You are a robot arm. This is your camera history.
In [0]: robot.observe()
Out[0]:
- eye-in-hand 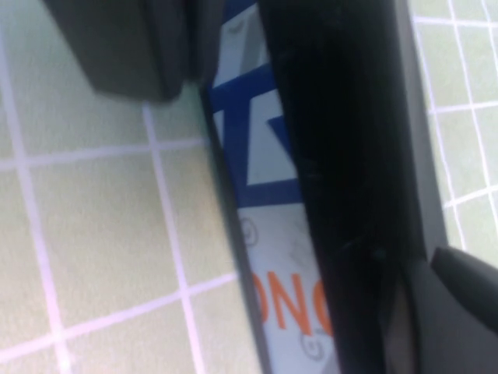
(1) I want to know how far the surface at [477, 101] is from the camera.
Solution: The surface at [477, 101] sits about 0.274 m away.
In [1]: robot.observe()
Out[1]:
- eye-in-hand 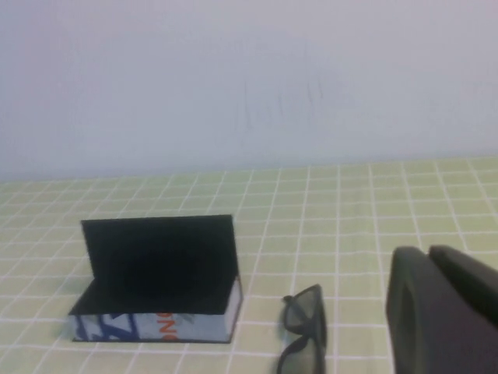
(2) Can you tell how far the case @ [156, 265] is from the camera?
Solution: 0.493 m or so.
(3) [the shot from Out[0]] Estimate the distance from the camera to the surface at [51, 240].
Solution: Close to 0.133 m.
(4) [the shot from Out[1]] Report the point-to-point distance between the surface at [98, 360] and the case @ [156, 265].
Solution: Around 0.106 m.
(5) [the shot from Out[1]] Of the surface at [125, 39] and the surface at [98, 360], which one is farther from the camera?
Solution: The surface at [125, 39] is further away.
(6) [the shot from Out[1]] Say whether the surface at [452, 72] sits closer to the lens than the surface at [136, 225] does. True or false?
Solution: False.
